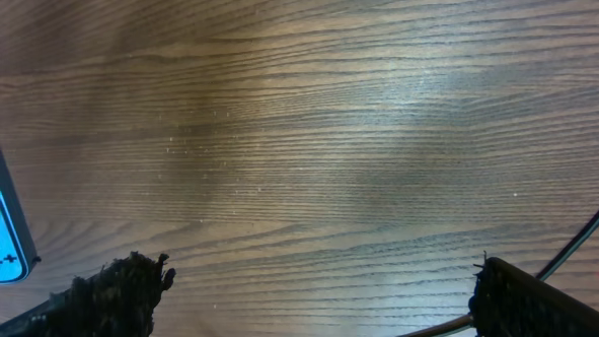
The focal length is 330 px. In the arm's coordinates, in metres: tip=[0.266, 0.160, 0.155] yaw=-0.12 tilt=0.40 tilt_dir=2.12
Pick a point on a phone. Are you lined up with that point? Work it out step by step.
Phone: at (18, 259)
Going straight down, the gripper lands at: (377, 174)
Offset right in the image ≈ -0.127 m
Offset up in the image ≈ -0.013 m
Image right, in the arm's axes = (cos(yaw), sin(yaw)) = (cos(-0.12), sin(-0.12)) = (0.993, -0.120)
Image up, in the arm's axes = (-sin(yaw), cos(yaw)) = (0.120, 0.993)
Move = offset right · image right + offset up · image up = -0.127 · (0.993, -0.120) + (-0.013) · (0.120, 0.993) = (-0.128, 0.002) m
Target = tip + move = (0.266, 0.160) + (-0.128, 0.002) = (0.138, 0.162) m
Length of the move = √((-0.128)² + 0.002²) = 0.128 m
Lined up (within 0.02 m)? 0.128 ≥ 0.02, so no
